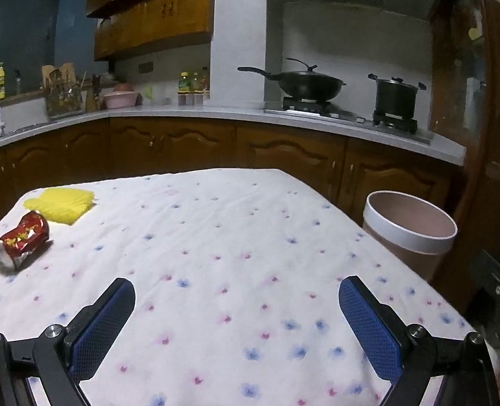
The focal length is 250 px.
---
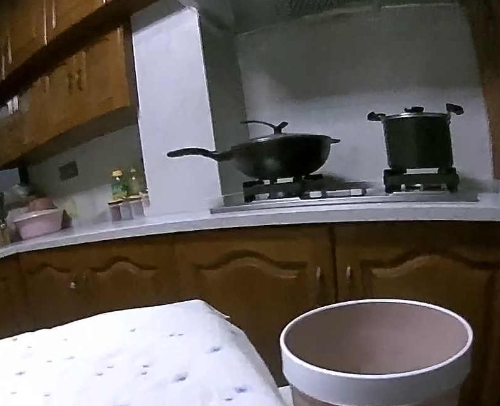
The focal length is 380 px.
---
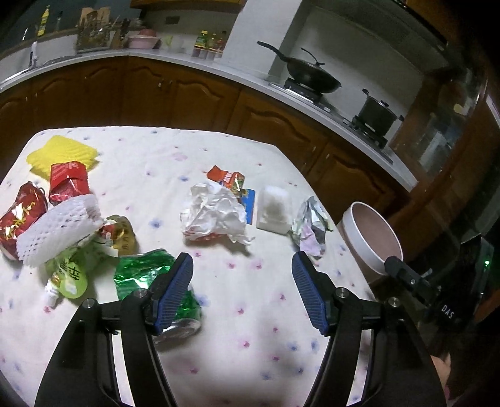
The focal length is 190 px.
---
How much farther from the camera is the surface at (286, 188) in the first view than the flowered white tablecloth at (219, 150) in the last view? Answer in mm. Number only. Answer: 105
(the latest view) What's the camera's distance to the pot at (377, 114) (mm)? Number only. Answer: 748
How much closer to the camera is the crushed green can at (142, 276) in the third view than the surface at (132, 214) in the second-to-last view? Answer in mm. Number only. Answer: 1440
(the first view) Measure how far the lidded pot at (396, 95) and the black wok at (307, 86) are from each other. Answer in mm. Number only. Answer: 414
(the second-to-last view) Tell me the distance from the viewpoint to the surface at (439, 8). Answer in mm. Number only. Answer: 1173
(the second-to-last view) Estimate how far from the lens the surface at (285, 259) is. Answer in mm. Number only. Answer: 921
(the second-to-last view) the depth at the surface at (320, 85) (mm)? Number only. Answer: 1401
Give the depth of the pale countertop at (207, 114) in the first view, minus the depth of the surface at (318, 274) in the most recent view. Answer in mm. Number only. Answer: 953
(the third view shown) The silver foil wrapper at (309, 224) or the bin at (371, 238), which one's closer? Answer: silver foil wrapper
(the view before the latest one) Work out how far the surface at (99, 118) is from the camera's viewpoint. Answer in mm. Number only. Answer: 1559
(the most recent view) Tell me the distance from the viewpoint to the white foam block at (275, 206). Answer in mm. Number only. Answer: 287
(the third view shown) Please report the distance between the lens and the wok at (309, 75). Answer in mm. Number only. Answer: 778
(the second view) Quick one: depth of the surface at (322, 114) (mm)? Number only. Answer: 1411
